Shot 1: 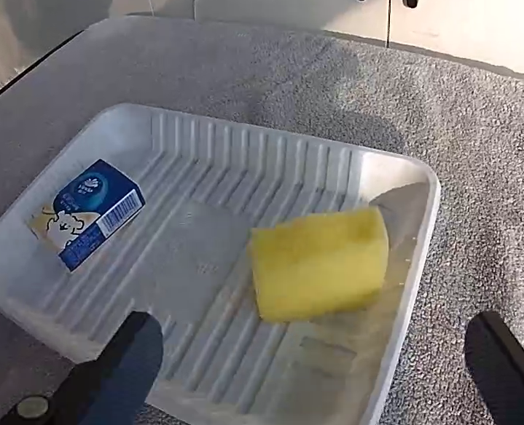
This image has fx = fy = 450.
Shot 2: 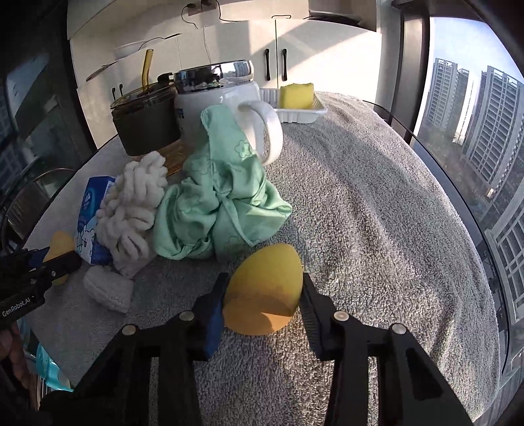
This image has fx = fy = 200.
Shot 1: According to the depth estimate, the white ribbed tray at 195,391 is 22.2 centimetres from the camera.
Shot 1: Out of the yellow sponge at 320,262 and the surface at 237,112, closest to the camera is the yellow sponge at 320,262.
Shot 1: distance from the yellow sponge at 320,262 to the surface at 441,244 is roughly 10.6 centimetres
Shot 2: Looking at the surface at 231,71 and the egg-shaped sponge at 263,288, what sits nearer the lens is the egg-shaped sponge at 263,288.
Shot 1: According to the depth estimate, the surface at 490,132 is 32.8 centimetres from the camera.
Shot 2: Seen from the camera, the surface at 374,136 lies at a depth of 28.6 centimetres.
